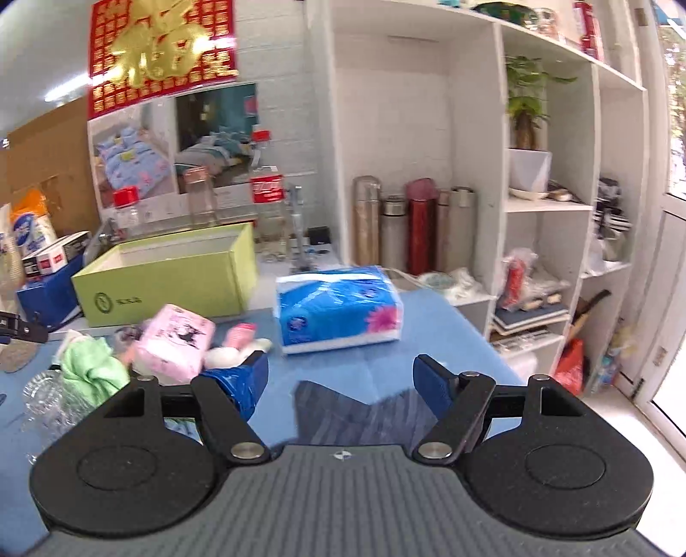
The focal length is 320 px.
Question: Depth reading at the pink pack? Write numbers in words.
Answer: Thirty centimetres

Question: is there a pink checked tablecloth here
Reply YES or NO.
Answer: NO

